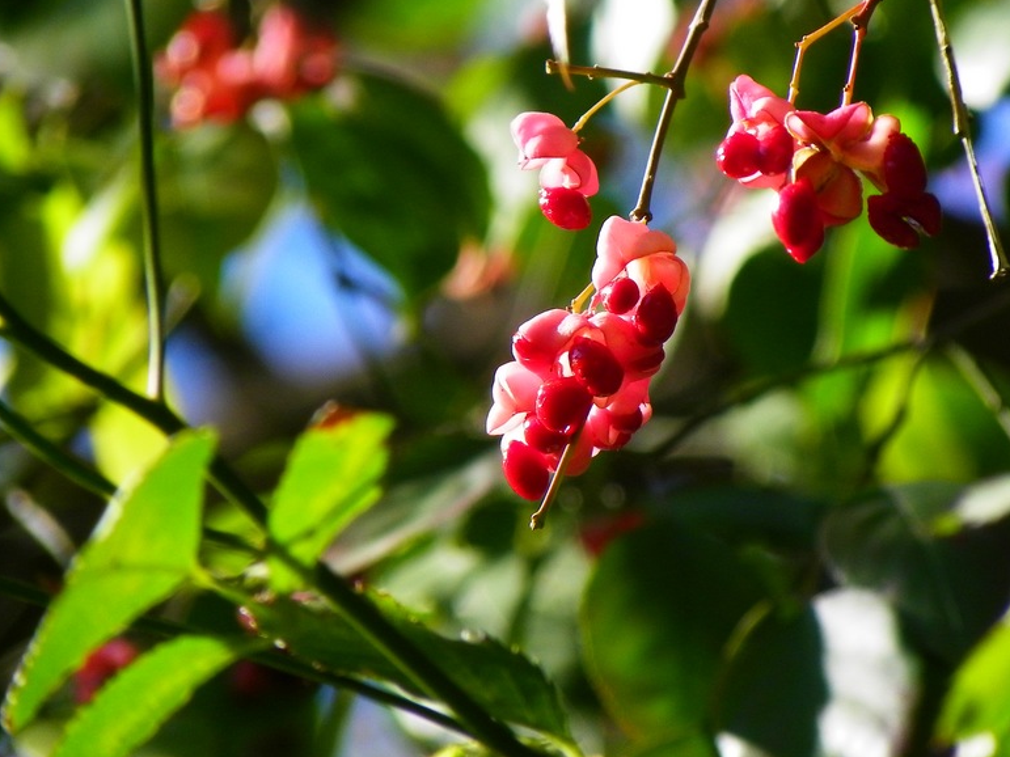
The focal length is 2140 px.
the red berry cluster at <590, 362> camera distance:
0.180 metres
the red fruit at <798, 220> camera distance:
0.180 metres
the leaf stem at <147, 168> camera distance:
0.215 metres
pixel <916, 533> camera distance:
0.234 metres
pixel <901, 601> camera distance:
0.227 metres
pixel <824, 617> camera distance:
0.228 metres
